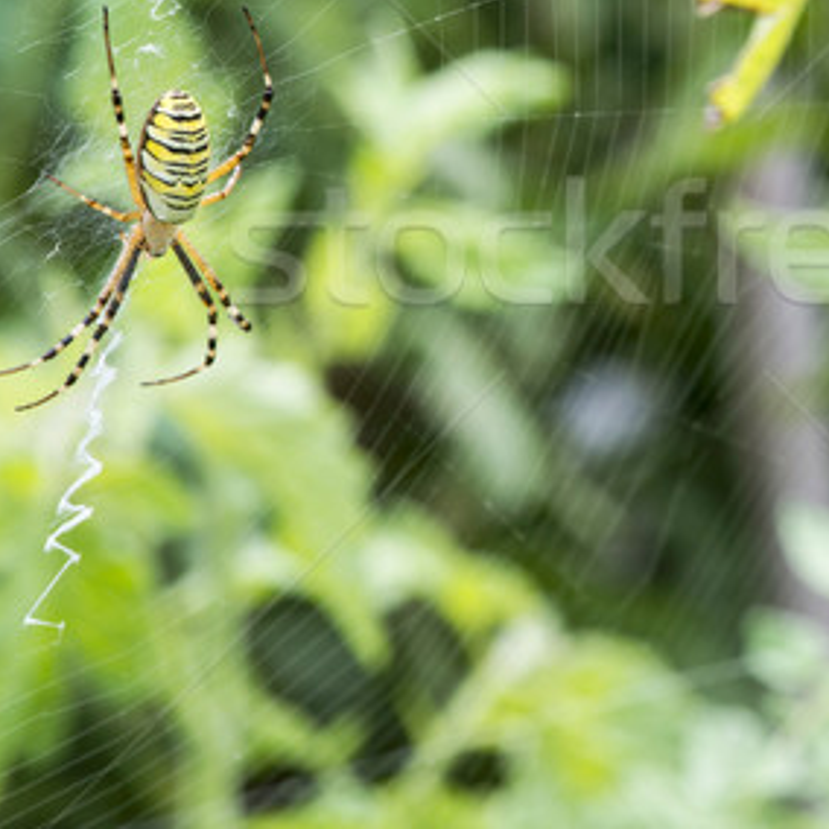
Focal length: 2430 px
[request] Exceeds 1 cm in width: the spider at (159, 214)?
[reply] Yes.
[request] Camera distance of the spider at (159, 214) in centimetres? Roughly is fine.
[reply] 25 cm.
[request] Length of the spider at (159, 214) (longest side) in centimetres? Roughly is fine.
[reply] 4 cm.
